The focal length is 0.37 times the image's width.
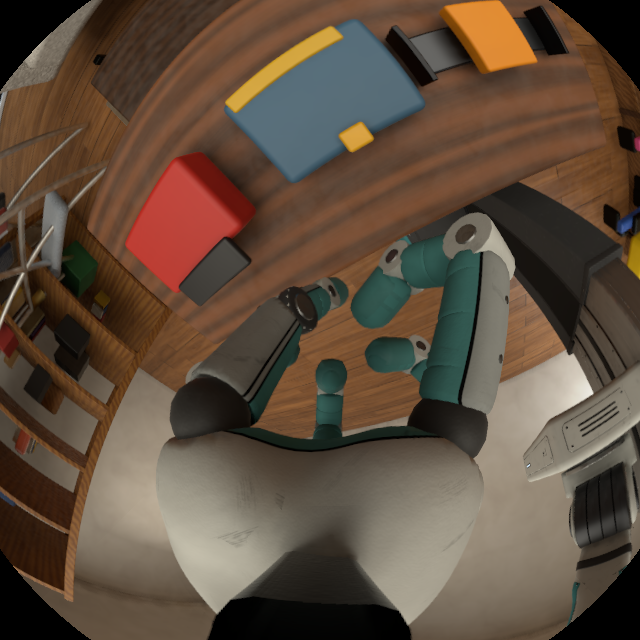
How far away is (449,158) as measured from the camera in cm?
23.3

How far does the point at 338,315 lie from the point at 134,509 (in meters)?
3.16

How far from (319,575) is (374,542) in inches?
0.51

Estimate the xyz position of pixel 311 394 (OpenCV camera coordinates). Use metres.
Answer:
(-0.087, 0.762, 2.347)

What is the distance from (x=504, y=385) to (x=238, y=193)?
9.737ft

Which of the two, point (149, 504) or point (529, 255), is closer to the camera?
point (529, 255)

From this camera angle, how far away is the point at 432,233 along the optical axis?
85.8 cm

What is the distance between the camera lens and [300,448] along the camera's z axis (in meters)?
0.04

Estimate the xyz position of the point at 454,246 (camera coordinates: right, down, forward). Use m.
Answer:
(0.037, -0.020, 0.057)

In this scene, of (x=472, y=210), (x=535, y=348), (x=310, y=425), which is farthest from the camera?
(x=310, y=425)

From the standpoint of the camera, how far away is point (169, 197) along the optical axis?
22.2 centimetres

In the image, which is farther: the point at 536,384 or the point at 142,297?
the point at 536,384

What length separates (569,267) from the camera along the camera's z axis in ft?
0.88

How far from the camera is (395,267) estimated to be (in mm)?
80

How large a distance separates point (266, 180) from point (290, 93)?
0.14 metres

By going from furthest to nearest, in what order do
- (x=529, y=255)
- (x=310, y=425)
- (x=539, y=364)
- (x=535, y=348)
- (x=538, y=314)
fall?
(x=310, y=425) > (x=539, y=364) > (x=535, y=348) > (x=538, y=314) > (x=529, y=255)

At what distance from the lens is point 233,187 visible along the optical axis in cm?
26.6

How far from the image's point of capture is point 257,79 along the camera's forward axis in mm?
142

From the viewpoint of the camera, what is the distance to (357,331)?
1.66 m

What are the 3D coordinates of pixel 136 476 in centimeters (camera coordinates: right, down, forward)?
(-215.1, 183.4, 175.0)

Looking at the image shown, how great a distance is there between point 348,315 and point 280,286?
1179 millimetres

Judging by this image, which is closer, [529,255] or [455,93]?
[455,93]

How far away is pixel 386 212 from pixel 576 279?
40.5 centimetres
